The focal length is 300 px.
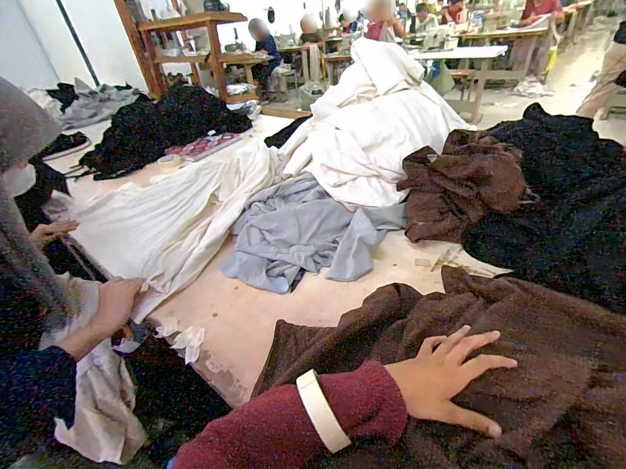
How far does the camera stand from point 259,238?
2.416ft

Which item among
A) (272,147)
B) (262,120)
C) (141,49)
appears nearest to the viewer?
(272,147)

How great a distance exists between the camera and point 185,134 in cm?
148.5

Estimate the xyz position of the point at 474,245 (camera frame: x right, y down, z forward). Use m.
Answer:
(0.357, 0.025, 0.671)

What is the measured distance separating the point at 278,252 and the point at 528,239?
529 millimetres

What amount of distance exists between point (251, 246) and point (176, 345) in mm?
270

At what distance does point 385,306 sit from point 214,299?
0.36 metres

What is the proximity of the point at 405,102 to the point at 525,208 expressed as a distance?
400 mm

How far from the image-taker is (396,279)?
636mm

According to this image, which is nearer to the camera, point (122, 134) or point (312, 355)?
point (312, 355)

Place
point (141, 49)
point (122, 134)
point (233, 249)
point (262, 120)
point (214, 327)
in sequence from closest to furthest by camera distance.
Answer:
1. point (214, 327)
2. point (233, 249)
3. point (122, 134)
4. point (262, 120)
5. point (141, 49)

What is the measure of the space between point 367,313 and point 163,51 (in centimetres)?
263.5

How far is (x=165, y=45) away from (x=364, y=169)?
91.79 inches

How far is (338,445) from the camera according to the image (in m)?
0.35

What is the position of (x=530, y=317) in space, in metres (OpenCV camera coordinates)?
(0.301, 0.115, 0.419)

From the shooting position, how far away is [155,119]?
145.6cm

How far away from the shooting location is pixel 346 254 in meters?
0.65

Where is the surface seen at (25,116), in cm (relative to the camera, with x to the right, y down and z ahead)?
(-68.8, -28.1, 71.7)

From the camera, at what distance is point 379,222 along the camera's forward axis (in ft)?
2.43

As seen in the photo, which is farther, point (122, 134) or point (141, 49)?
point (141, 49)

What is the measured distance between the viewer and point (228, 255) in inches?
28.43

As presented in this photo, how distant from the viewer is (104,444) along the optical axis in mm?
657

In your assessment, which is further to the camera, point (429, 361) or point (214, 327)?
point (214, 327)
